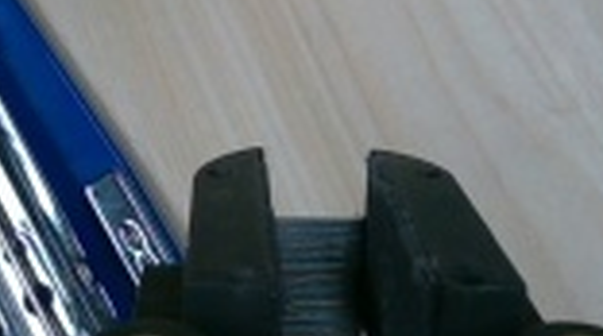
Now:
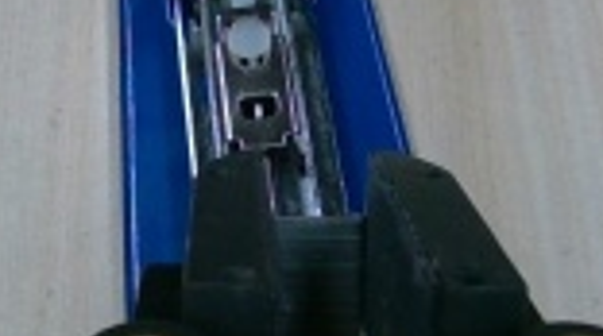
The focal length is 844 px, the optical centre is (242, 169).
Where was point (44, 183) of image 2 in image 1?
out of view
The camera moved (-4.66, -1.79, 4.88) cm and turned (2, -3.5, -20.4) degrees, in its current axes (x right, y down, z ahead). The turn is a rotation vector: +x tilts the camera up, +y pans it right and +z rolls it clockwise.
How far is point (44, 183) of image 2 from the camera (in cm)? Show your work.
In image 1: out of view, so can't triangulate
Depth by eye ≈ 16.9 cm
